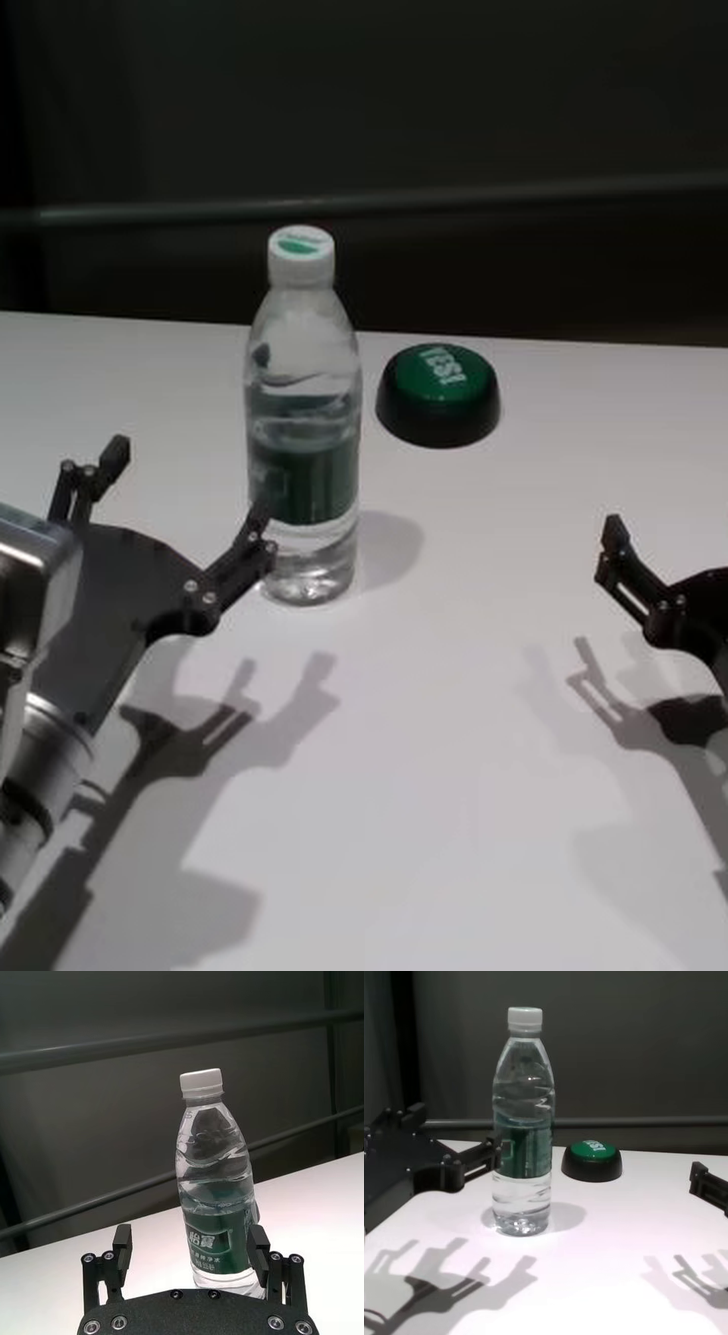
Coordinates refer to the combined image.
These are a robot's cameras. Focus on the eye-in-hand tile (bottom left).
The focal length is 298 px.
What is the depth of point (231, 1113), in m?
1.012
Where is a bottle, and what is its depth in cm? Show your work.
Position in the image: (216, 1205)
Opposite edges: (197, 1072), (232, 1286)
Size in pixels = √((232 - 197)² + (1286 - 1072)²) = 217 px
Real size ≈ 16.9 cm
Depth = focal length × real size / size in pixels = 298 × 16.9 / 217 = 23.2 cm
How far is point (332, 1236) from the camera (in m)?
0.360
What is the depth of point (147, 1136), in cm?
89.6
